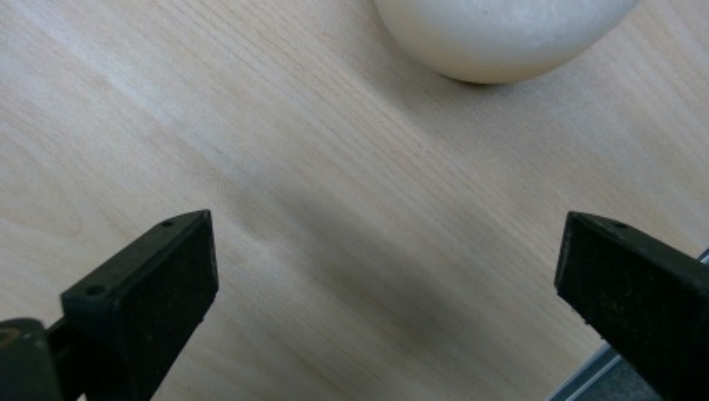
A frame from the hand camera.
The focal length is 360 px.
Prompt: what depth is point (x=453, y=279) at
[cm] Format: JSON
Response: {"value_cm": 12.9}

Prompt: How far apart, point to point, are point (x=368, y=284) and point (x=163, y=42) (cm)? Format: JSON
Response: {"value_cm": 10.3}

Prompt: How much distance lies between point (x=453, y=279) and point (x=102, y=152), point to point (cm)? Format: JSON
Response: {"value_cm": 12.7}

Prompt: From the camera, how far is point (x=102, y=152) (cm)? Format: JSON
Response: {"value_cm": 11.9}

Prompt: Q: distance between point (x=534, y=32) and point (x=545, y=159) (cm)? Format: JSON
Response: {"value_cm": 5.3}

Prompt: Tell me which of point (x=534, y=32) and point (x=368, y=284) is more distant from the lens. Format: JSON
Response: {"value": "point (x=368, y=284)"}

Prompt: What distance separates point (x=163, y=42) from the camera (cm)? Format: JSON
Response: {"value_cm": 11.1}

Prompt: How much distance separates the camera from point (x=545, y=159) (cm)? Format: JSON
Response: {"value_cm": 11.8}

